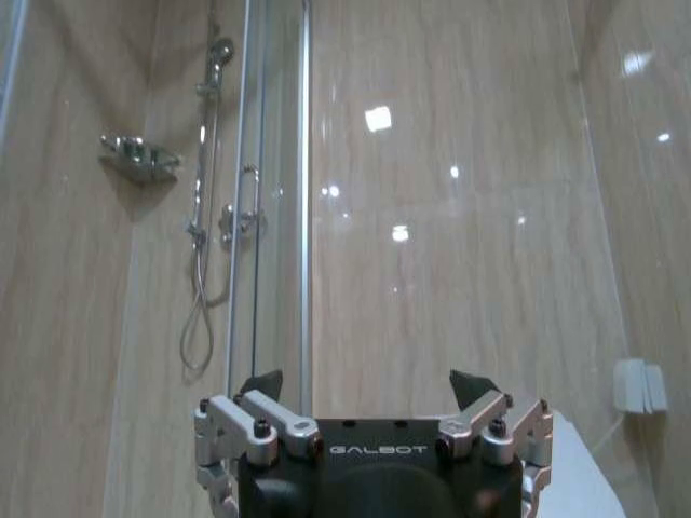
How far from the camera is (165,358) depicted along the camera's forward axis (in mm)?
1497

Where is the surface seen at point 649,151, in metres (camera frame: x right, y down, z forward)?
(0.846, -0.234, 0.985)

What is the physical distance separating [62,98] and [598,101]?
2.016 metres

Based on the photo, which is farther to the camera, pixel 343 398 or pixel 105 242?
pixel 105 242

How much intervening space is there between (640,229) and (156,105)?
2.085 meters

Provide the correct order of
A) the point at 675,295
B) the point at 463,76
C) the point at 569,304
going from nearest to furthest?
the point at 675,295, the point at 569,304, the point at 463,76

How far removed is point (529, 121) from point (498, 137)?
0.127 m

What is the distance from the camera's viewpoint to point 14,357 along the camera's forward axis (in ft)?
3.800

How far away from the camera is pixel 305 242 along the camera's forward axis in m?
1.441

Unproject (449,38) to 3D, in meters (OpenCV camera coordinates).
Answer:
(0.440, -0.737, 1.532)

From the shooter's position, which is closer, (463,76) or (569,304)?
(569,304)

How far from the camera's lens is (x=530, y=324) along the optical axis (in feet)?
4.042

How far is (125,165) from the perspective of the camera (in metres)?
1.587

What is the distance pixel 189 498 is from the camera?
1350mm

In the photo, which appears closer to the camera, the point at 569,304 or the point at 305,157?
the point at 569,304

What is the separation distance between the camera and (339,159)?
1530mm

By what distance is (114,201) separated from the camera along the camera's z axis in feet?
5.189

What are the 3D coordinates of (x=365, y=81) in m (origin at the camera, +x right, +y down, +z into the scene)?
(0.073, -0.612, 1.579)

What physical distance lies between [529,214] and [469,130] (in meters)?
0.349

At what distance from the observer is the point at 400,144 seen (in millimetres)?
1484

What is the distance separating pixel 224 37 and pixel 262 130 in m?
0.880

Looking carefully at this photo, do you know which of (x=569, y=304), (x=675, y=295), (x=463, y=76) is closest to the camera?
(x=675, y=295)

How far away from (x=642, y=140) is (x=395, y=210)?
78.8 centimetres
